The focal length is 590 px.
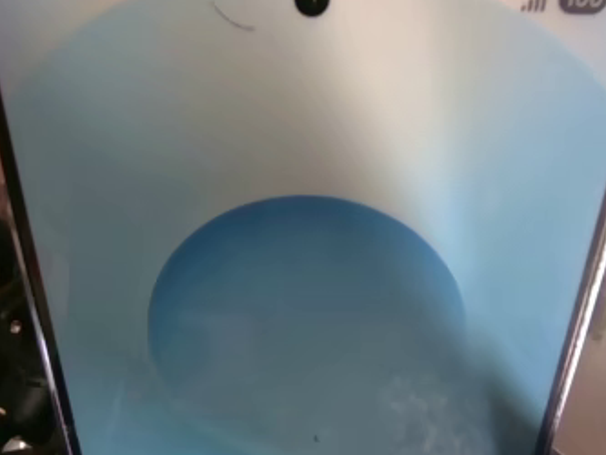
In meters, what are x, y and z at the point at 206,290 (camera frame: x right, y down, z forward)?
(-0.012, 0.008, 0.073)

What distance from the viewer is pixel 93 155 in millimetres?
67

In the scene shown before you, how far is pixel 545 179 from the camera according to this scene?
0.07m

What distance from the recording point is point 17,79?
0.06 meters

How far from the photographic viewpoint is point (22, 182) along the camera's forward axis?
6.9cm

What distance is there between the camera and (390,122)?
2.52 inches

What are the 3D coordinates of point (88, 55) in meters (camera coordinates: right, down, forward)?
(-0.023, -0.018, 0.063)

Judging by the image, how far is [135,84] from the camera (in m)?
0.06

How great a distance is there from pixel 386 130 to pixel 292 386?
0.04 meters

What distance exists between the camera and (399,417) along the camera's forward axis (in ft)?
0.26

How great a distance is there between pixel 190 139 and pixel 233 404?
0.04 meters

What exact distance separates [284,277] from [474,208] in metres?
0.02

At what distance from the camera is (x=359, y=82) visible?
0.06 meters

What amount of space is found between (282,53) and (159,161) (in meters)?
0.02

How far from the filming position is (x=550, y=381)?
75mm

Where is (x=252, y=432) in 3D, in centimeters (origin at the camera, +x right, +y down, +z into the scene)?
(-0.7, 2.9, 8.2)

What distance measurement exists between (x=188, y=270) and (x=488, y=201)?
36 millimetres
